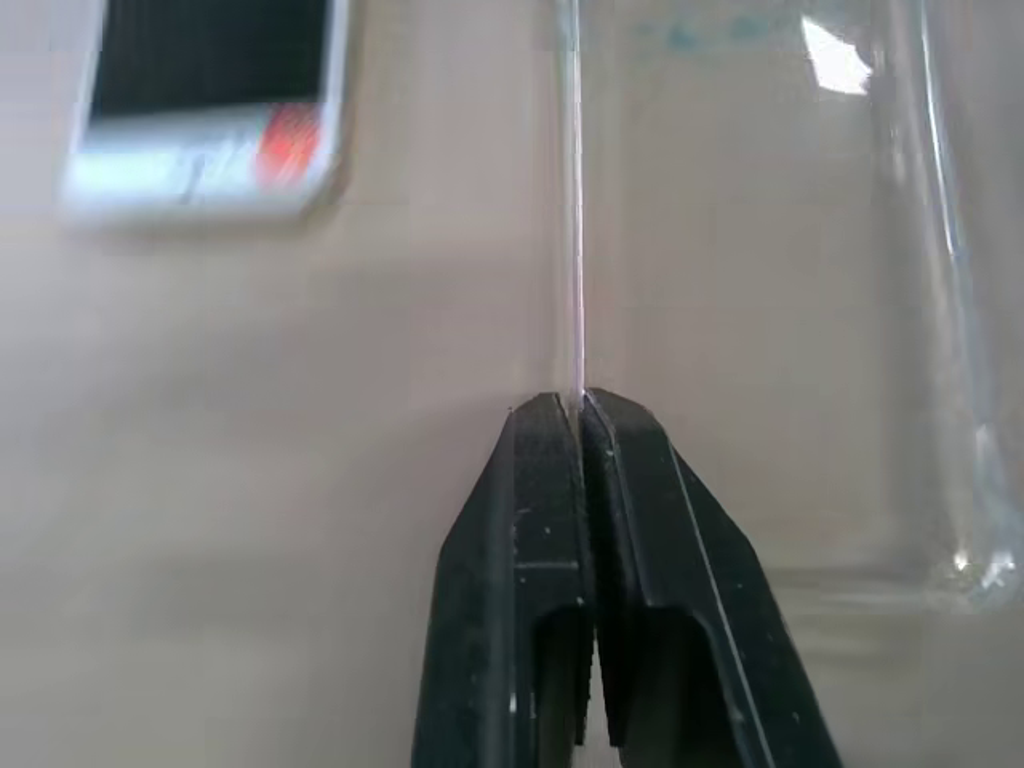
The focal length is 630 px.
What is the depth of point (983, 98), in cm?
10.6
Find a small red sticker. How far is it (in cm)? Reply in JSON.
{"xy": [290, 136], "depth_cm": 11.8}
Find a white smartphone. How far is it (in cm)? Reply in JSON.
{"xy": [212, 111], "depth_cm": 12.1}
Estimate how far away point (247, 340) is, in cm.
11.4
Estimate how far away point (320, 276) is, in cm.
11.4
